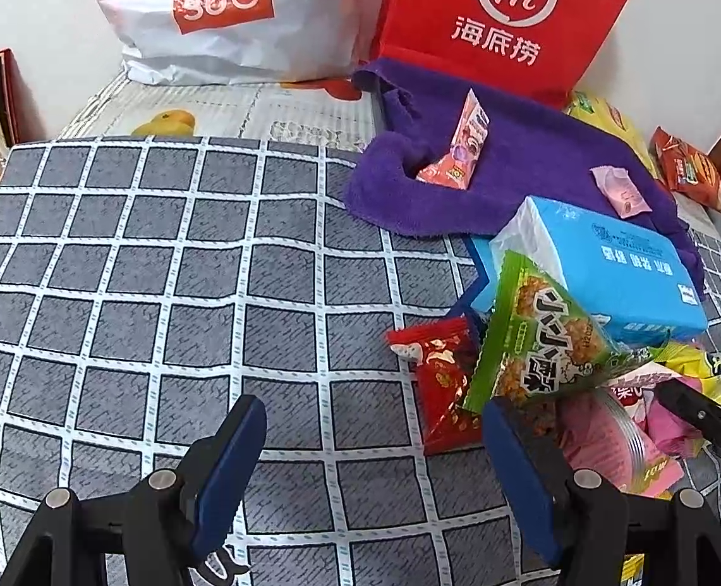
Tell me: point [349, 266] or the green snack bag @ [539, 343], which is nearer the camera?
Looks like the green snack bag @ [539, 343].
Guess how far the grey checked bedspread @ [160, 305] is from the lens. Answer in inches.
I'd estimate 7.3 in.
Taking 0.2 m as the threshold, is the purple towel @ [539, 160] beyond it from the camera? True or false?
true
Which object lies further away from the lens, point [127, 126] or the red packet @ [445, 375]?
Farther: point [127, 126]
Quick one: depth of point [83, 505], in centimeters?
The camera is 6.2 cm from point [83, 505].
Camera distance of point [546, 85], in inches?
Somewhere near 13.9 in.
